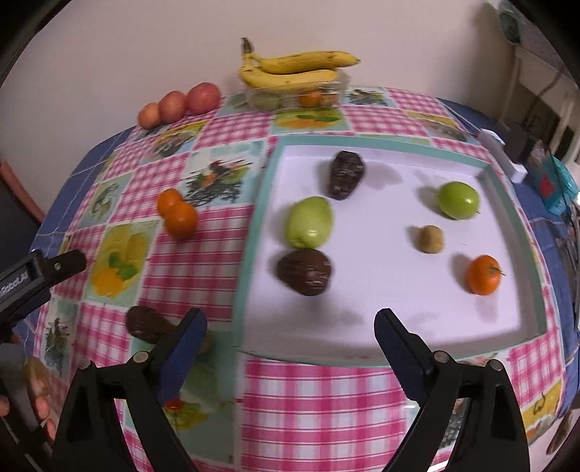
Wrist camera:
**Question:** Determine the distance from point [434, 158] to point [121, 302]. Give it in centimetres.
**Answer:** 40.5 centimetres.

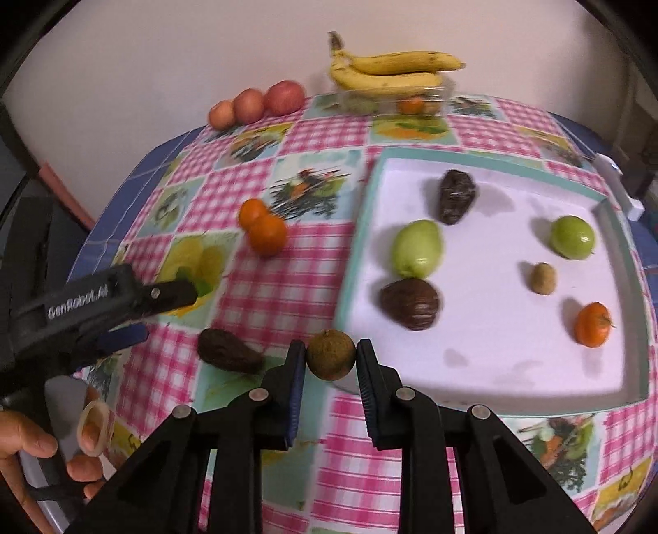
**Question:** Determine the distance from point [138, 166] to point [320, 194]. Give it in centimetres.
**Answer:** 67.4 centimetres.

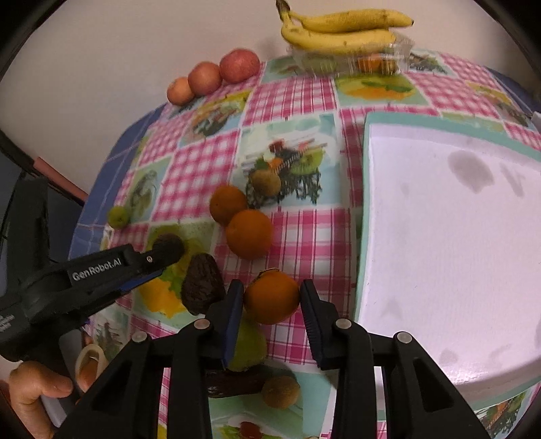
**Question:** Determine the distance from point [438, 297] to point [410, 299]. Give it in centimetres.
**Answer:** 2.3 centimetres.

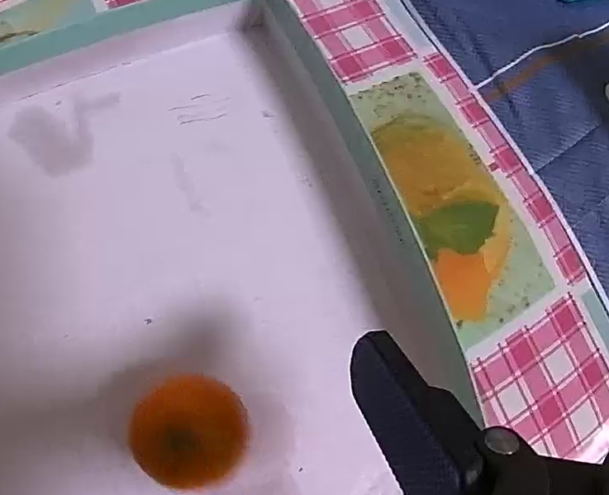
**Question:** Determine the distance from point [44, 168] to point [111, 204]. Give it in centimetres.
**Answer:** 3.5 centimetres.

